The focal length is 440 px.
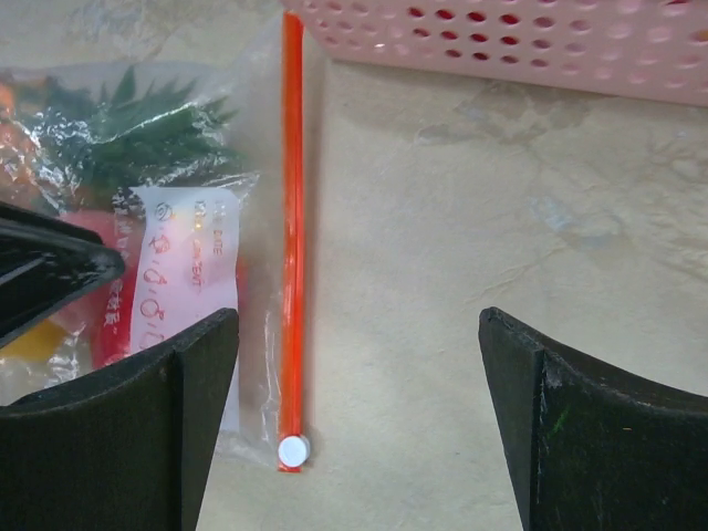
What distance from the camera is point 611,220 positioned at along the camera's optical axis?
21.5 centimetres

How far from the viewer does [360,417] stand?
0.774ft

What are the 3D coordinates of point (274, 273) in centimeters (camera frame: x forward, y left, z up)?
(26.7, 5.3, -0.1)

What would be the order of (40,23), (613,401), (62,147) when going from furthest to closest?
(40,23) → (62,147) → (613,401)

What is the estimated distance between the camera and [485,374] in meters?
0.22

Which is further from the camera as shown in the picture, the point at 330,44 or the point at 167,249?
the point at 330,44

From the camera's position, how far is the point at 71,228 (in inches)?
8.36

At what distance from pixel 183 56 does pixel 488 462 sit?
341 mm

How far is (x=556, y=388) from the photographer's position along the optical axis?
0.299 feet

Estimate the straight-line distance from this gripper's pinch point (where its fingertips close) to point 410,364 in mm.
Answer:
94

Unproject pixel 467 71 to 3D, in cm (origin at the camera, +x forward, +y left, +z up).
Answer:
(24.3, -6.0, 11.3)

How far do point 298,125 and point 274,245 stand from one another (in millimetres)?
74

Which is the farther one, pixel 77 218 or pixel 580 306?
pixel 77 218

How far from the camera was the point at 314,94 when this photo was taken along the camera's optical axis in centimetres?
28.1

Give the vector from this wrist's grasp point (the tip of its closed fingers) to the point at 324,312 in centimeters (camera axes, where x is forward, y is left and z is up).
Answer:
(10.3, 2.0, -0.8)

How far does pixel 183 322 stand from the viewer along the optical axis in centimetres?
22.8

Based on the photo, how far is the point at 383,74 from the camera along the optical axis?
0.27 metres

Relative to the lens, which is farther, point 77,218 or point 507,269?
point 77,218

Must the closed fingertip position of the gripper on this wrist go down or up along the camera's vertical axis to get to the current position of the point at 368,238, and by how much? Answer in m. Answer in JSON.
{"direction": "up", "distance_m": 0.035}

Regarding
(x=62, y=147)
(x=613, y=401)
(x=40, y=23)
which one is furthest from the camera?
(x=40, y=23)

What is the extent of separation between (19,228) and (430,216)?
0.625 ft

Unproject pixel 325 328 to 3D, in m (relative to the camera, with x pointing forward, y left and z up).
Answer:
(0.251, 0.020, -0.033)

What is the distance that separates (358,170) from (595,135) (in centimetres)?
13.0

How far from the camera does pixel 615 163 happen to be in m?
0.22

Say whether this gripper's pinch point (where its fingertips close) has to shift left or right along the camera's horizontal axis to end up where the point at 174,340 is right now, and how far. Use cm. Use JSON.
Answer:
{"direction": "left", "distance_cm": 4.8}

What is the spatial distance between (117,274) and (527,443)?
195mm

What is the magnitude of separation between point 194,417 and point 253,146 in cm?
21.7
